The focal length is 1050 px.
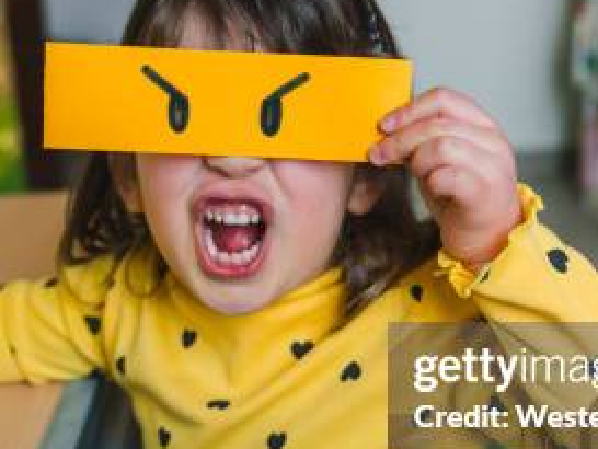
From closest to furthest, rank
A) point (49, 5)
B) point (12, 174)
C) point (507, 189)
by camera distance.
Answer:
1. point (507, 189)
2. point (12, 174)
3. point (49, 5)

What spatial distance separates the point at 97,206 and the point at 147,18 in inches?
6.5

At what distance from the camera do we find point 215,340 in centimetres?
69

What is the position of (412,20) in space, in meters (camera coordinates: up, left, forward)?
(0.63, -0.35, 3.25)

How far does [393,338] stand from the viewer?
26.0 inches

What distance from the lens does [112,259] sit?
0.74 meters

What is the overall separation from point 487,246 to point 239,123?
14cm

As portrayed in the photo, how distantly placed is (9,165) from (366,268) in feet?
6.31

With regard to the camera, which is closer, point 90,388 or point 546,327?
point 546,327

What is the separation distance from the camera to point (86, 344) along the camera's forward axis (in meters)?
0.71

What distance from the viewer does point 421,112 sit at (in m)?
0.52

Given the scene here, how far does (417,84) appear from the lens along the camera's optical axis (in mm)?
612

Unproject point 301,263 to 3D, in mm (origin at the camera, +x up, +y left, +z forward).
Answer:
(-24, -1, 643)

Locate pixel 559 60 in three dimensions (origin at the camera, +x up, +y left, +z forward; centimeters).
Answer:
(51, -81, 332)

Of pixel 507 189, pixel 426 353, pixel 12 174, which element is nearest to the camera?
pixel 507 189

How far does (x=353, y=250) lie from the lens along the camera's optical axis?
2.26 ft

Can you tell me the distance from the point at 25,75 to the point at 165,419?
3.23 metres

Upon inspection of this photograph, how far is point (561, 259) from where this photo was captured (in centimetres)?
54

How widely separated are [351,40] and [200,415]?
0.85ft

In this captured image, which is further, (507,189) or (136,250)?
(136,250)

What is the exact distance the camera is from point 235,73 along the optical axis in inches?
20.8

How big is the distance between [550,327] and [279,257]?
17 cm

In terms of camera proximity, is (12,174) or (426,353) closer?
(426,353)
